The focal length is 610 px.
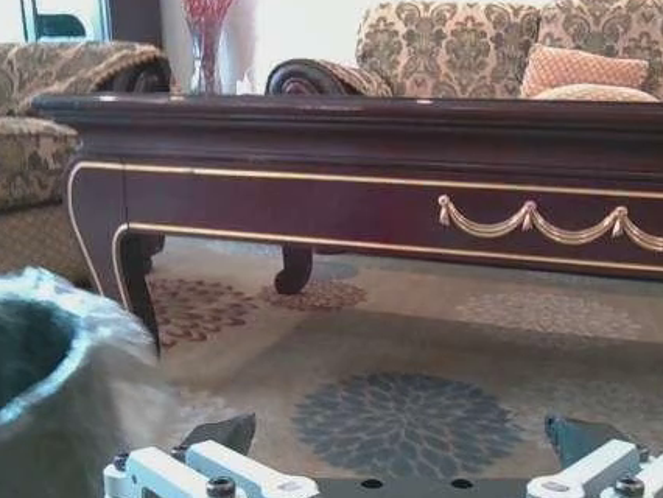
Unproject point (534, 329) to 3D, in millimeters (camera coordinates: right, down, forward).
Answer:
(492, 194, 1440)

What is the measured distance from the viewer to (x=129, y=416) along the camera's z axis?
412mm

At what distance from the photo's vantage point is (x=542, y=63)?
2.368 meters

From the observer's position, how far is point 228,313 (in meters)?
1.558

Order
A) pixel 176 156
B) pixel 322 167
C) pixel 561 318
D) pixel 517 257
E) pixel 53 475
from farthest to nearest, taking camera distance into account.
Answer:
pixel 561 318 → pixel 176 156 → pixel 322 167 → pixel 517 257 → pixel 53 475

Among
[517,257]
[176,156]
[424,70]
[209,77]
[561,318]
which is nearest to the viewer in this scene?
[517,257]

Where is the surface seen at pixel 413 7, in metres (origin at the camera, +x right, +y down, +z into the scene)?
(0.346, -1.015, 2.602)

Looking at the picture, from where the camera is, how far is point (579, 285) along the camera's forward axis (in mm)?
1817

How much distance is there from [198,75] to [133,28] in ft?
1.278

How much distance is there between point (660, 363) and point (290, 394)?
2.560ft

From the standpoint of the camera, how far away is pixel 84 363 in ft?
1.259

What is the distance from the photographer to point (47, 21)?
3.152 metres

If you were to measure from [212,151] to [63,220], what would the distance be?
0.825 m

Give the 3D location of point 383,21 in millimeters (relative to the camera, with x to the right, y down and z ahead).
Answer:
(224, -964, 2631)

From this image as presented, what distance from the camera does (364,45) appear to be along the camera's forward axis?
8.729ft

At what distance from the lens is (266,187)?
0.898m

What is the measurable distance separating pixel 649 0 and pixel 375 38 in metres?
1.088

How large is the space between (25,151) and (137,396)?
114.3 centimetres

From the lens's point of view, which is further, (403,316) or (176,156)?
(403,316)

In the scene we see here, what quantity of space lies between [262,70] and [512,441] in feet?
8.655

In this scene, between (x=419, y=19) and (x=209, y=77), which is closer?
(x=419, y=19)

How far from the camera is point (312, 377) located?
1.179 metres

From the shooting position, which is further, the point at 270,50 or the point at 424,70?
the point at 270,50
